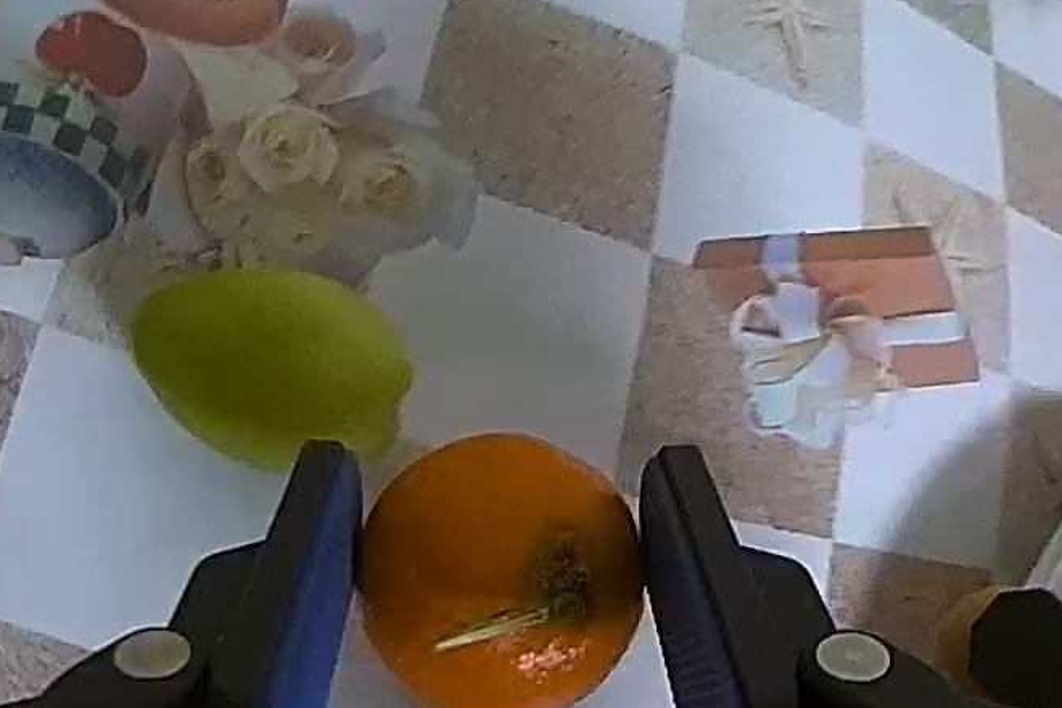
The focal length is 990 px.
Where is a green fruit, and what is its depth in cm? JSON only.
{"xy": [251, 356], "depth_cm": 17.0}
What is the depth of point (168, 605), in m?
0.177
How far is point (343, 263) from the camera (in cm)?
21.5
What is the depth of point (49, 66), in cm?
20.5
